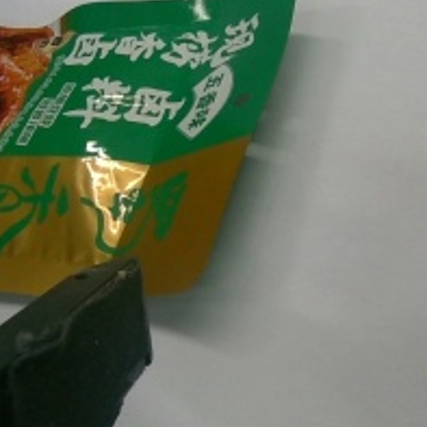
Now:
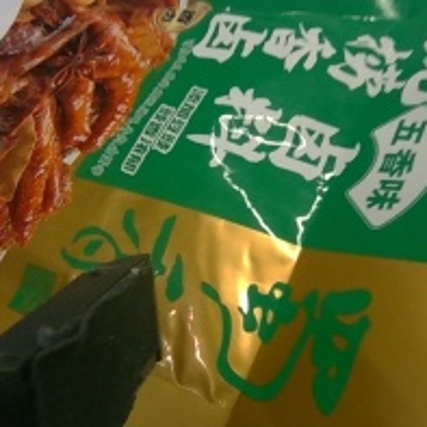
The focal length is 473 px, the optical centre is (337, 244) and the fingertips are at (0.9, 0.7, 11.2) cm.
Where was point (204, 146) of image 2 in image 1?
[76, 117]
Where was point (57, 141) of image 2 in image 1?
out of view
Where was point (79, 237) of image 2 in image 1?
out of view
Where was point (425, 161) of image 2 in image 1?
[222, 94]
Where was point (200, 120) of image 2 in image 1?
[72, 102]
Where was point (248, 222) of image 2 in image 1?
[111, 156]
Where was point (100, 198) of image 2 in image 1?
[2, 165]
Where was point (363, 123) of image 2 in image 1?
[187, 85]
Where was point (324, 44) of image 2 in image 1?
[157, 41]
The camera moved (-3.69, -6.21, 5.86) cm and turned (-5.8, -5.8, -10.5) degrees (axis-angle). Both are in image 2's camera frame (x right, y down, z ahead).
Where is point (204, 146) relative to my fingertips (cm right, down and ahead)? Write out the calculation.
Same point in image 1: (76, 117)
Lens distortion: small
Without the rotation = (76, 117) rotated by (5.8, 5.8, 10.5) degrees = (158, 30)
Shift in y = 30 - 146 = -116 px
Pixels from centre = 30 - 244 = -214 px
Depth = (focal length * move down - pixels from centre * move ahead) / shift = (473 * (-6.21) - (-214) * 5.86) / (-116) = (-2937.33 - (-1254.04)) / (-116) = -1683.29 / (-116) = 14.5 cm
Right of the camera = (x - centre x) * depth / focal length = (204 - 337) * 14.5 / 473 = -4.1 cm
Down from the camera = (y - centre y) * depth / focal length = (146 - 244) * 14.5 / 473 = -3.0 cm
Offset = (right, down, depth) - fingertips = (-4.1, -3.0, 14.5) - (0.9, 0.7, 11.2) = (-5.0, -3.7, 3.3) cm
Would the fingertips close on that exact spot? no
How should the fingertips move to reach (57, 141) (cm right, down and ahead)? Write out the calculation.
Same point in image 1: out of view, so can't triangulate
Estimated depth ~ 15.8 cm
Right of the camera = (x - centre x) * depth / focal length = (57 - 337) * 15.8 / 473 = -9.4 cm
Down from the camera = (y - centre y) * depth / focal length = (141 - 244) * 15.8 / 473 = -3.4 cm
Offset = (right, down, depth) - fingertips = (-9.4, -3.4, 15.8) - (0.9, 0.7, 11.2) = (-10.3, -4.1, 4.6) cm
Would the fingertips close on that exact spot? no
